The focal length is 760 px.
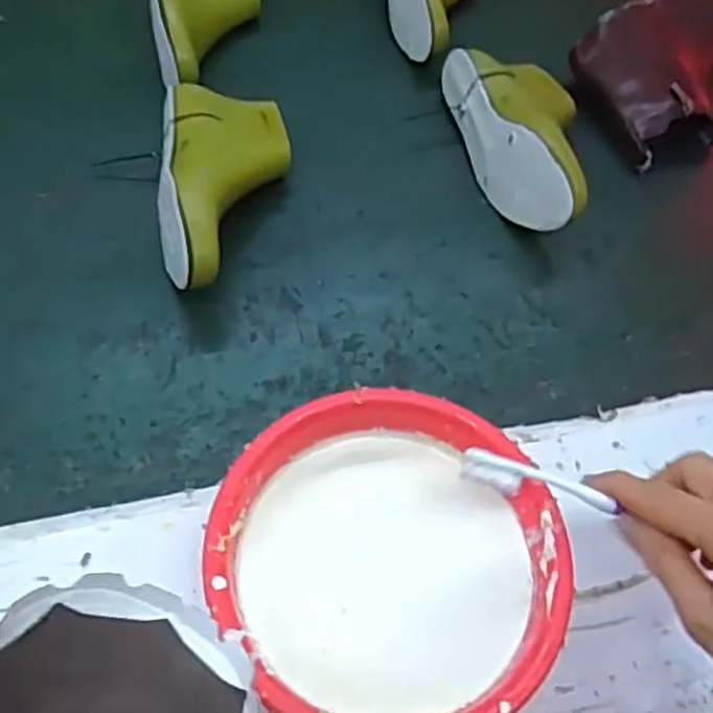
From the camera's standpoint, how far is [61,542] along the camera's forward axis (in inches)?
18.26

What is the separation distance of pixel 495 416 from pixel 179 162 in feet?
1.069

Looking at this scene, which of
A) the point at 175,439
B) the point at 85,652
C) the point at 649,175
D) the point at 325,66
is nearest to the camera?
the point at 85,652

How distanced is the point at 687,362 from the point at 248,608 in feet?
1.358

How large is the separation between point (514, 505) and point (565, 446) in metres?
0.104

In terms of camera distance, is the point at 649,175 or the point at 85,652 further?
the point at 649,175

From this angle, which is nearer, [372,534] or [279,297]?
[372,534]

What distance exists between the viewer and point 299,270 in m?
0.648

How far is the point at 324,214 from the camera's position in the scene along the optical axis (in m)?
0.683

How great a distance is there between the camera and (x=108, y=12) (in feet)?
2.808

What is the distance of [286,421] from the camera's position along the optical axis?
0.440 meters

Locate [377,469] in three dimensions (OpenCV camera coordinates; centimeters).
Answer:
(1.3, 6.9, 45.9)

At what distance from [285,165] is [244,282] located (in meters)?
0.124

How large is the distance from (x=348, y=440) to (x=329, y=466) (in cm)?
2.0

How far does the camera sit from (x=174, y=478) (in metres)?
0.531

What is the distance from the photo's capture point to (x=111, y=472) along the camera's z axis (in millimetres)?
534

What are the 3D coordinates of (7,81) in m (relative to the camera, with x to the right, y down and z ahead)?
(-0.370, -0.292, 0.803)

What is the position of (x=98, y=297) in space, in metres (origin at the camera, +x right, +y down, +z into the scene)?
(-0.213, -0.049, 0.625)

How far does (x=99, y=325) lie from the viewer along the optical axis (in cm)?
60.4

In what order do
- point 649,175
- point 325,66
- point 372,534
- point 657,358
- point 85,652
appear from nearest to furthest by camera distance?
point 85,652 < point 372,534 < point 657,358 < point 649,175 < point 325,66

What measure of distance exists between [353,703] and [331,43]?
695mm

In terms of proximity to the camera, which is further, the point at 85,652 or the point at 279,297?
the point at 279,297

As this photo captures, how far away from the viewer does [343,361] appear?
59.8 cm
